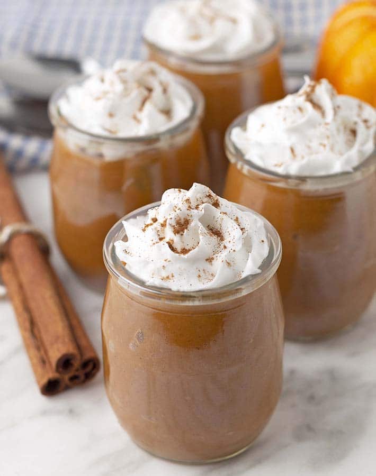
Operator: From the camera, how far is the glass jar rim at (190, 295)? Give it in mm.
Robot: 409
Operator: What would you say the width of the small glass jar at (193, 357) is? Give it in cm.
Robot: 6.7
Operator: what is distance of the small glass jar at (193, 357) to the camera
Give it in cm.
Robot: 42.2
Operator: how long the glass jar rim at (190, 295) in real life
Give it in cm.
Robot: 6.2
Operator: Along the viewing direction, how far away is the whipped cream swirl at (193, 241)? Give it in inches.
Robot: 16.8
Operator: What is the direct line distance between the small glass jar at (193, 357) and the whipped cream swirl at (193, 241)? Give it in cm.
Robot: 4.2
